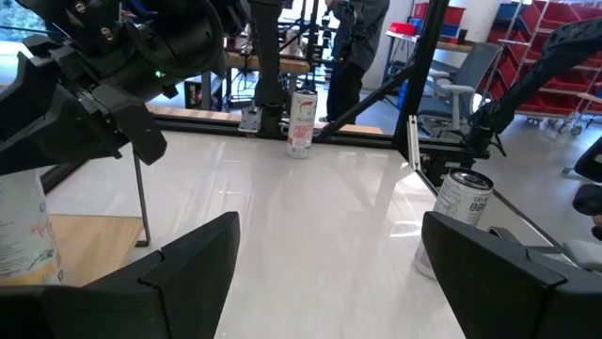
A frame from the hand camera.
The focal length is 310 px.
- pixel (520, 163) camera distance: 3.16 metres.
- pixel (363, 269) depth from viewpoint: 0.45 metres.
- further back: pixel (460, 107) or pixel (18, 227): Pixel (460, 107).
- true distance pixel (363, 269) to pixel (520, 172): 3.21 metres.
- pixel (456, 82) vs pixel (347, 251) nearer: Pixel (347, 251).
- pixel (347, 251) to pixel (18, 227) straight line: 0.39 metres.
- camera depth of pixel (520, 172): 2.94 metres.
